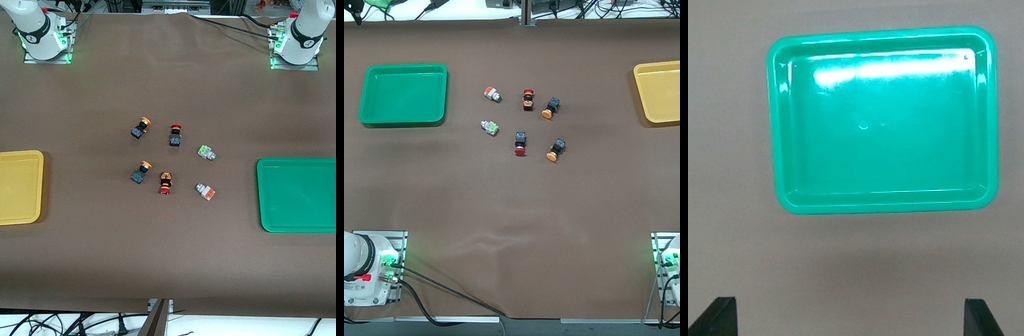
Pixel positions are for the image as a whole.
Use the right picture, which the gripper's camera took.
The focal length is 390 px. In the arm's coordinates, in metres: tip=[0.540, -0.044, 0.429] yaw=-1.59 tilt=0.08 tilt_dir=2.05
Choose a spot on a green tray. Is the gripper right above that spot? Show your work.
Green tray: pixel (884, 126)
Where the gripper would land: (889, 165)
Offset right in the image ≈ -0.008 m
Offset up in the image ≈ 0.060 m
Image right, in the arm's axes = (cos(yaw), sin(yaw)) = (cos(-1.59), sin(-1.59)) = (-0.019, -1.000)
Image up, in the arm's axes = (-sin(yaw), cos(yaw)) = (1.000, -0.019)
Move = offset right · image right + offset up · image up = -0.008 · (-0.019, -1.000) + 0.060 · (1.000, -0.019) = (0.060, 0.007) m
Goal = tip + move = (0.540, -0.044) + (0.060, 0.007) = (0.600, -0.037) m
Length of the move = √(0.060² + 0.007²) = 0.060 m
Lined up (within 0.02 m)? 0.060 ≥ 0.02, so no
